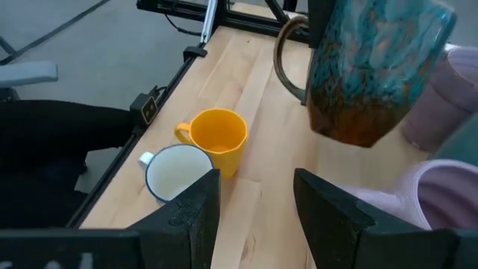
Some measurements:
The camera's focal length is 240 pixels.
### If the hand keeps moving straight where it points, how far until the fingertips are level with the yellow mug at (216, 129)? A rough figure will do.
roughly 30 cm

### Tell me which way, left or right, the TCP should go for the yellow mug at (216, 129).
left

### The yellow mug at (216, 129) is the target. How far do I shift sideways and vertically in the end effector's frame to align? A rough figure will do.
left: 5 cm, then down: 8 cm

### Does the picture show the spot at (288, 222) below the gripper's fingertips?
yes

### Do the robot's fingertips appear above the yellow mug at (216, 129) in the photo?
no

